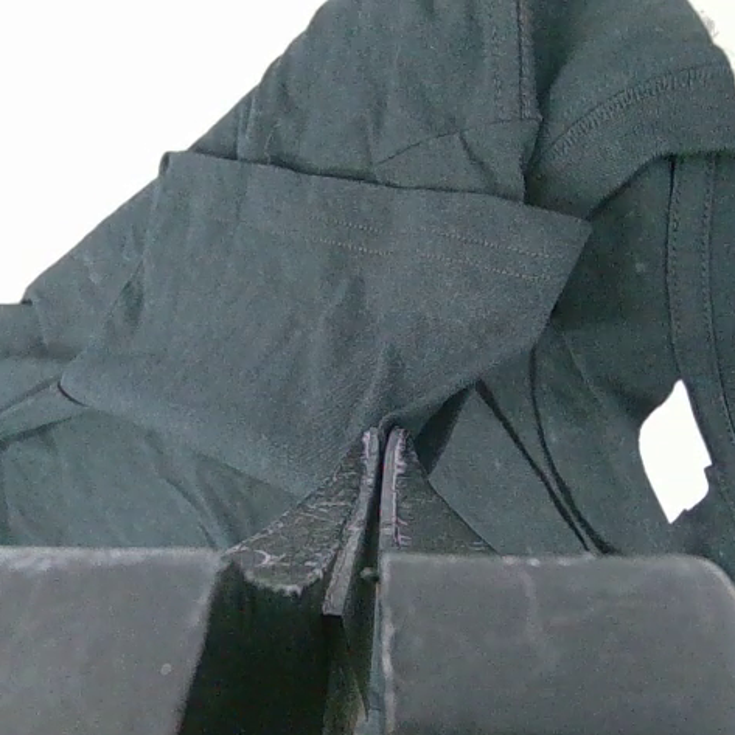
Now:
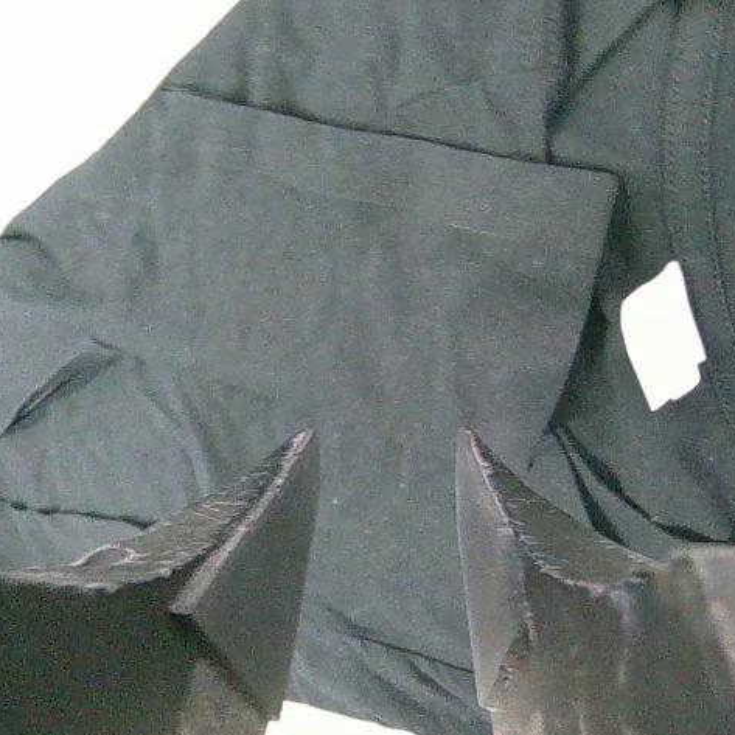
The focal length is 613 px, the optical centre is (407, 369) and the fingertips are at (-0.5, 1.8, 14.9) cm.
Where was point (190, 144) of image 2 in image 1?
[184, 199]
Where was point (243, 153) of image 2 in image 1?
[232, 204]
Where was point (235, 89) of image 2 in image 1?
[232, 149]
